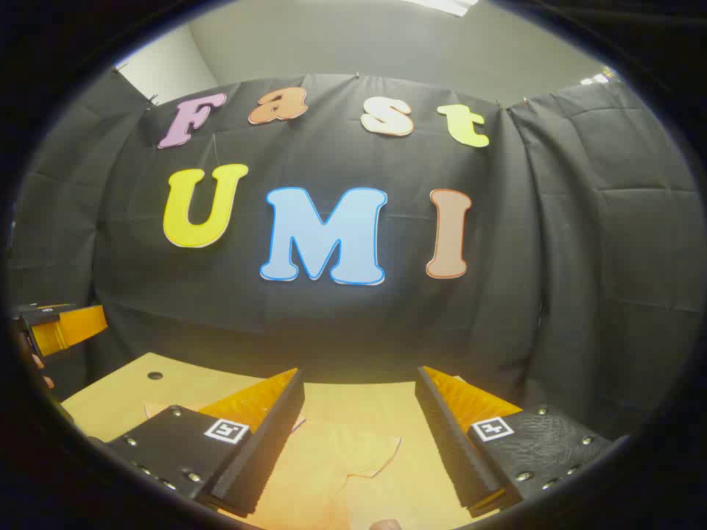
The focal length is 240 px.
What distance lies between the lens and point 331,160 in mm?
664

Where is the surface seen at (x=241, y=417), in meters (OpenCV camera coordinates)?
(-0.050, 0.075, 0.073)

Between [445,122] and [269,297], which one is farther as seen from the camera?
[445,122]

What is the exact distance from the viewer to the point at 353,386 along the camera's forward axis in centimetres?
62.0

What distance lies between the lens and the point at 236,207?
62.9 centimetres

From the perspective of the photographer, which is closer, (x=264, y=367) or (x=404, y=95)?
(x=264, y=367)

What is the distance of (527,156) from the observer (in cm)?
65.2

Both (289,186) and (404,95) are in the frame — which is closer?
(289,186)

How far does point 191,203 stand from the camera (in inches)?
24.21

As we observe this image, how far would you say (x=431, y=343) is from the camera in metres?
0.66

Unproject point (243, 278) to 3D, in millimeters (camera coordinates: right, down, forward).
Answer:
(-315, 42, 619)

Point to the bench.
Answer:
[130,390]

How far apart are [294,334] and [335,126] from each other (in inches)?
30.53

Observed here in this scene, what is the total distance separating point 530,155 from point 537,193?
20.7 centimetres

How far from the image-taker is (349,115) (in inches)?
27.07

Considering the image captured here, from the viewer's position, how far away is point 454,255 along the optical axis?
66.1 cm

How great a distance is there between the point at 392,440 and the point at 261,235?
68.5 centimetres

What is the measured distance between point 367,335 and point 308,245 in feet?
1.08
